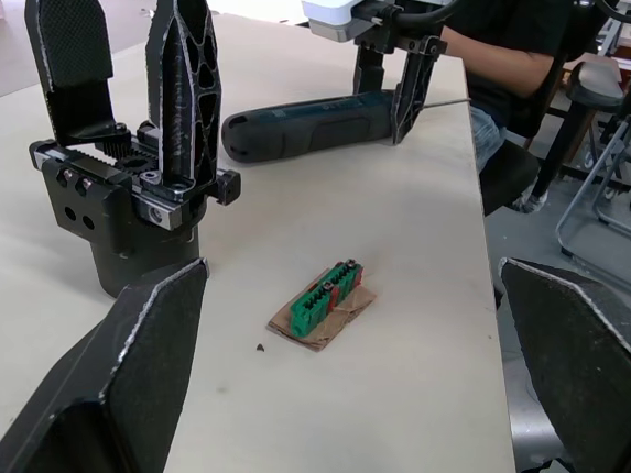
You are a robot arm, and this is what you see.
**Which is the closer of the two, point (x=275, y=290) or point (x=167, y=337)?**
point (x=167, y=337)

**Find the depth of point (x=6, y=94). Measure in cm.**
approximately 35.7cm

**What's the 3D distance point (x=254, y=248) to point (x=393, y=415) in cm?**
approximately 11.7cm

